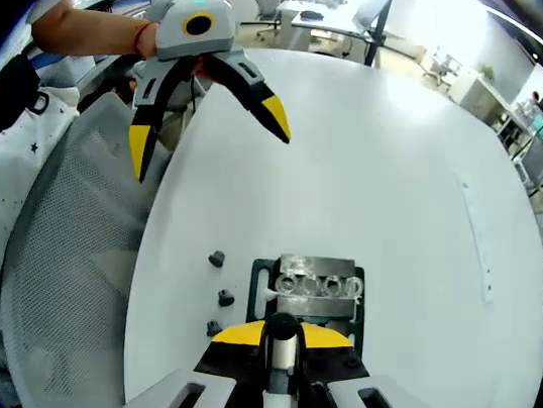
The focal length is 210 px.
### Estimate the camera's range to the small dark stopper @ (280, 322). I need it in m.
0.111m

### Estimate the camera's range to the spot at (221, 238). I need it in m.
0.255m

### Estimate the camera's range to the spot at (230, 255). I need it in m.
0.246m

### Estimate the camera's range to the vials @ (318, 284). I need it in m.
0.184m

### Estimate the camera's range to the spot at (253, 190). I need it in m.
0.291m

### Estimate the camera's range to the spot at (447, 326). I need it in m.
0.196m

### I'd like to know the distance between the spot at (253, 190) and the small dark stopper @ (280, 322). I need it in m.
0.202m

